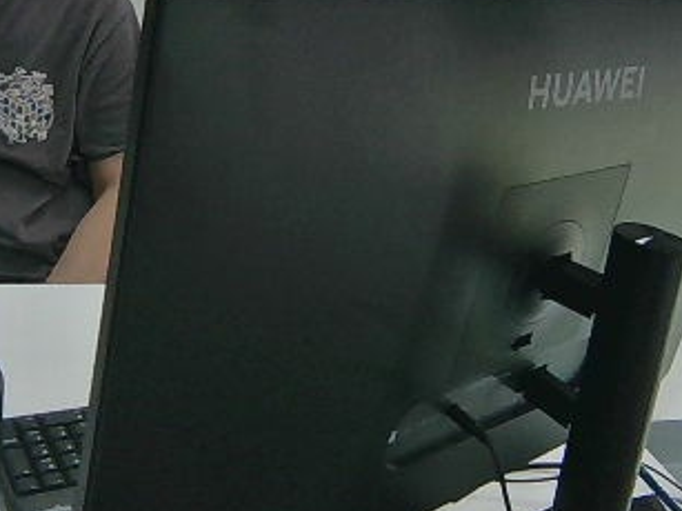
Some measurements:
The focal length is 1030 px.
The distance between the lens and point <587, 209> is 0.588 m.
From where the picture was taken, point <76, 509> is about 0.461 m away.
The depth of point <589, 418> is 0.560 m.
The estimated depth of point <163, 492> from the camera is 0.473 m.
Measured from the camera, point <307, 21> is 0.397 m away.
